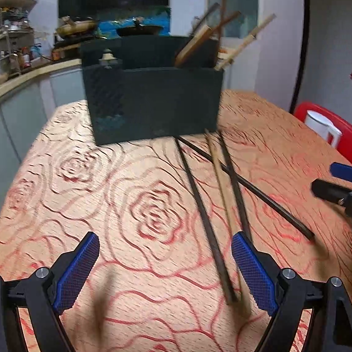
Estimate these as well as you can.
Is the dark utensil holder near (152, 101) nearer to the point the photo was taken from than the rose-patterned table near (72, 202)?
no

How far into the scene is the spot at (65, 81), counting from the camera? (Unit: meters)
0.866 m

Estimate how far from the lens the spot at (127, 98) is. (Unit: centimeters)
24.3 cm

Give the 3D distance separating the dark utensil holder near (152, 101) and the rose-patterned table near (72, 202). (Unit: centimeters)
17.4 cm

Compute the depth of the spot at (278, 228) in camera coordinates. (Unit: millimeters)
175 mm

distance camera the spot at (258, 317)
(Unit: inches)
4.3 in

